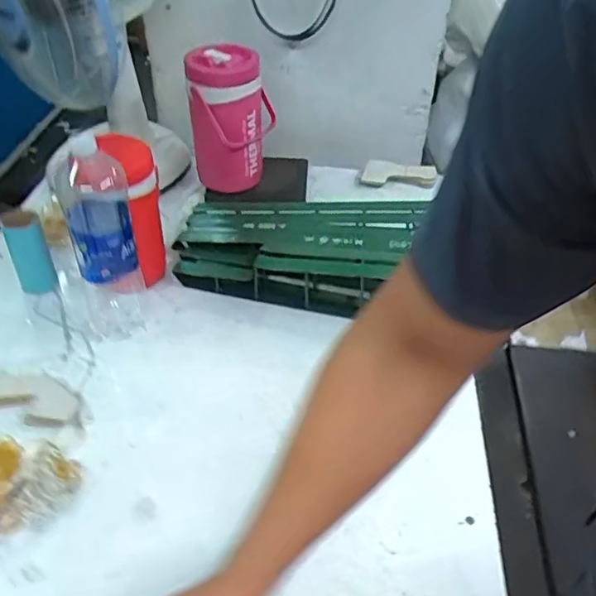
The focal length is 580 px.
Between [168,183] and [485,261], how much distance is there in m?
1.041

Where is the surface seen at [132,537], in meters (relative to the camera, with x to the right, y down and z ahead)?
(-0.191, 0.276, 0.663)

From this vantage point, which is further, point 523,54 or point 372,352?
point 372,352

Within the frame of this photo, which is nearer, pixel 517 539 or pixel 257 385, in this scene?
pixel 257 385

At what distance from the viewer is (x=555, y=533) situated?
1398 millimetres

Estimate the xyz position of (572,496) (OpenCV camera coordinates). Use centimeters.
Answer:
(68.6, 49.5, 144.1)

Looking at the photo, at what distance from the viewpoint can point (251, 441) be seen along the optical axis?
0.771 meters

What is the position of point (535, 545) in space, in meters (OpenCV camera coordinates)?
(0.563, 0.587, 1.365)

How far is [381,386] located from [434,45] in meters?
1.060

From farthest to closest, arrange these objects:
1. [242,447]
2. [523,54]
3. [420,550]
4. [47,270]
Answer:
[47,270]
[242,447]
[420,550]
[523,54]

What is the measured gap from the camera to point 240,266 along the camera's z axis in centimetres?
94.5

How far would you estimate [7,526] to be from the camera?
2.176 feet

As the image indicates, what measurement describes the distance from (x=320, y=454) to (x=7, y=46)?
3.126 feet

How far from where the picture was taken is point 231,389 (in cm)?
82.5

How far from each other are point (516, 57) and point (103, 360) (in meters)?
0.745

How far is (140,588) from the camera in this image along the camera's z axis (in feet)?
2.052

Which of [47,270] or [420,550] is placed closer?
[420,550]

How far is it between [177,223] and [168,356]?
0.446 m

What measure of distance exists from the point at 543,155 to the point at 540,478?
1.391m

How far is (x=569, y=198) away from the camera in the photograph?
0.839 feet

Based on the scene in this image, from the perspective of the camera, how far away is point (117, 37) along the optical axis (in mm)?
1033

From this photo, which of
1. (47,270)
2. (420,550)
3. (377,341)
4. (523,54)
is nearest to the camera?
(523,54)

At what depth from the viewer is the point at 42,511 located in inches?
26.40
